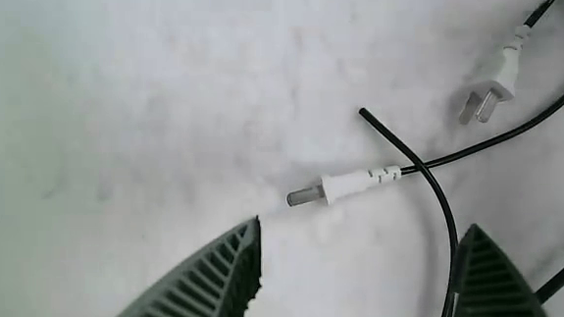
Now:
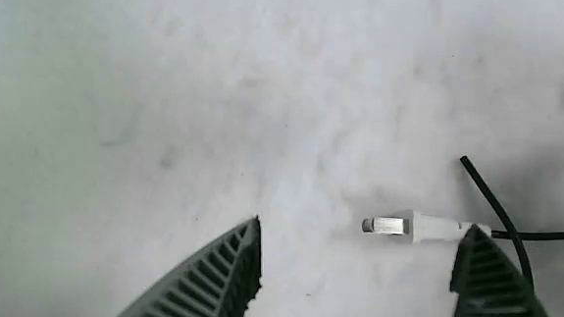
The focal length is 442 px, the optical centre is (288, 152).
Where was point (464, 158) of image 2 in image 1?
[363, 110]
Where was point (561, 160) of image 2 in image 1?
[450, 84]
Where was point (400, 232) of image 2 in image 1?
[316, 198]
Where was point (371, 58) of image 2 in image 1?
[255, 47]
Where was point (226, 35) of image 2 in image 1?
[121, 67]
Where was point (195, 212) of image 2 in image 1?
[140, 231]
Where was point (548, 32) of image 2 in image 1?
out of view
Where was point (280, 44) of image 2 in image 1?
[171, 60]
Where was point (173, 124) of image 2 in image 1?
[98, 160]
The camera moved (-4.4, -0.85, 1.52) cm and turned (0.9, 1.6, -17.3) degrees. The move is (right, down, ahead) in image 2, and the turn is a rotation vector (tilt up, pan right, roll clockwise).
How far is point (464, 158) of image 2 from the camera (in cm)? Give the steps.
In image 1: (363, 110)
Lens distortion: small
With the camera's turn undone = (363, 110) rotated by (-0.9, -1.6, 17.3) degrees = (358, 139)
Shift in x = 358 - 464 = -106 px
Pixels from centre = 358 - 288 = 70 px
Depth = (focal length × move right - pixels from centre × move ahead) / shift = (442 × (-4.4) - 70 × 1.52) / (-106) = (-1944.8 - 106.4) / (-106) = -2051.2 / (-106) = 19.4 cm
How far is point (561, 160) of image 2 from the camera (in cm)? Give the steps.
In image 1: (450, 84)
Lens distortion: small
With the camera's turn undone = (450, 84) rotated by (-0.9, -1.6, 17.3) degrees = (448, 140)
Shift in x = 448 - 561 = -113 px
Pixels from centre = 448 - 288 = 160 px
Depth = (focal length × move right - pixels from centre × move ahead) / shift = (442 × (-4.4) - 160 × 1.52) / (-113) = (-1944.8 - 243.2) / (-113) = -2188 / (-113) = 19.4 cm
